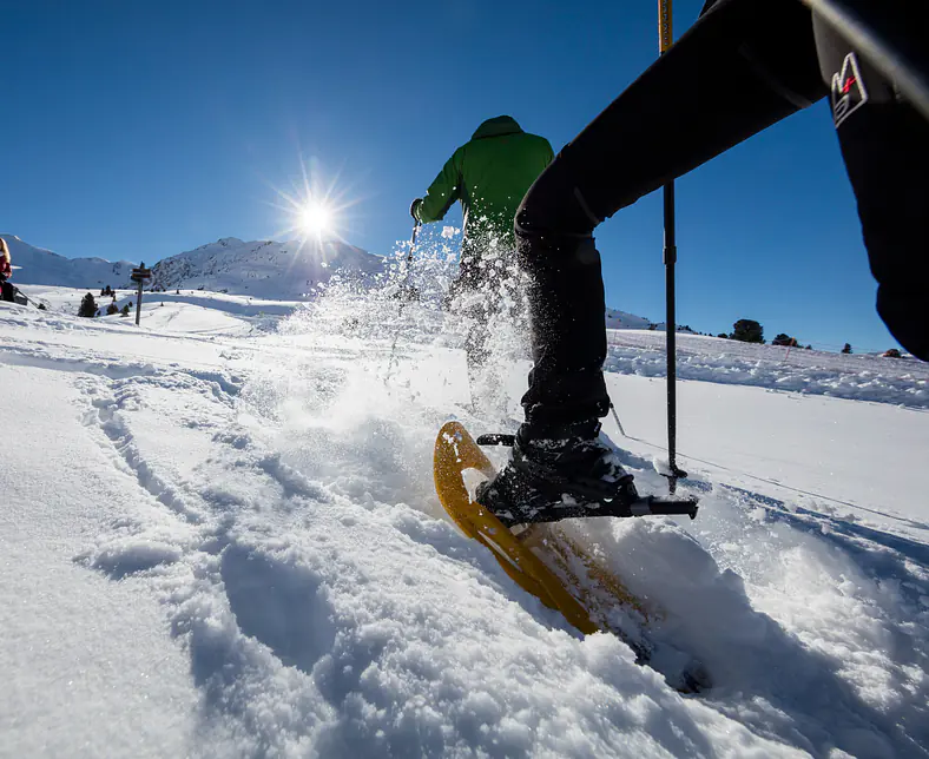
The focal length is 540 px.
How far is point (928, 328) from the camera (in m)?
0.704
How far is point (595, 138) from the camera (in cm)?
98.8
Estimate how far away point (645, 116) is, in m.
0.934
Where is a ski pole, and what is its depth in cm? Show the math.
Position in the image: (402, 297)
Endpoints: (386, 383), (417, 219)
Apparent size = √((417 - 386)² + (383 - 219)²) = 167 px
Actual size ≈ 101.9 cm
Depth = focal length · actual size / apparent size = 540 · 101.9 / 167 = 329.5 cm
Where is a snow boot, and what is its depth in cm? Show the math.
Position in the image: (559, 477)
Endpoints: (478, 488), (624, 469)
Apparent size = √((624 - 478)² + (488 - 469)²) = 147 px
Actual size ≈ 30.7 cm
Depth = focal length · actual size / apparent size = 540 · 30.7 / 147 = 112.8 cm
